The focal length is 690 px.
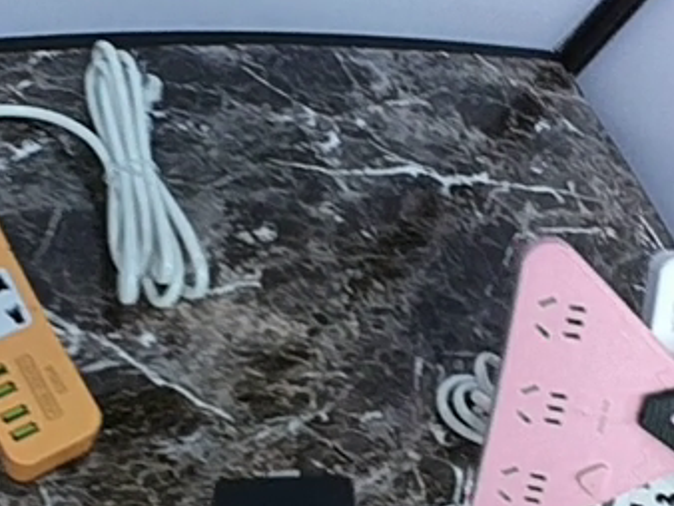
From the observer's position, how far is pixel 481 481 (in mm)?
316

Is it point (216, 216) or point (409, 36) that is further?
point (409, 36)

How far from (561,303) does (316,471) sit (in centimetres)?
16.0

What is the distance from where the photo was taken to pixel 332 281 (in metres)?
0.432

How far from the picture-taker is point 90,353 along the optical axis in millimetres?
338

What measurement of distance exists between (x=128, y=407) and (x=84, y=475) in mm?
43

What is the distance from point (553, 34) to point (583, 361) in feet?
1.894

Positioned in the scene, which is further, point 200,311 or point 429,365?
point 429,365

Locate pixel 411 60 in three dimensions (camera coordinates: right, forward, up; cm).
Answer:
(6.9, 60.2, 17.4)

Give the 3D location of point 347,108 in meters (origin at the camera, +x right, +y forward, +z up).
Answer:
(0.009, 0.526, 0.112)

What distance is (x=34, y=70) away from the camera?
41.5 centimetres

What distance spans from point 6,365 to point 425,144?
0.370 metres

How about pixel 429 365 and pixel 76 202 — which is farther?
pixel 429 365

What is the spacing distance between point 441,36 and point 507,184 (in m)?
0.200

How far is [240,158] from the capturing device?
1.481 ft

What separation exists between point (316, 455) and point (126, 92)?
0.237 meters

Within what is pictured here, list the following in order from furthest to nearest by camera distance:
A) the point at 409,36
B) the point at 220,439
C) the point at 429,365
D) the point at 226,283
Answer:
1. the point at 409,36
2. the point at 429,365
3. the point at 226,283
4. the point at 220,439

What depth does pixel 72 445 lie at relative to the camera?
0.927 ft

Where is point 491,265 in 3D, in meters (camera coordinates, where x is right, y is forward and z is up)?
(0.116, 0.505, -0.009)

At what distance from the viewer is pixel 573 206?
59.6cm

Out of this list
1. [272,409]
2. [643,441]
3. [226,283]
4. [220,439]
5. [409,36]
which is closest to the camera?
[643,441]

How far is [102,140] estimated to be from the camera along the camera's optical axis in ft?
1.266

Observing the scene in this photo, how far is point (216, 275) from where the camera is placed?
0.397 m
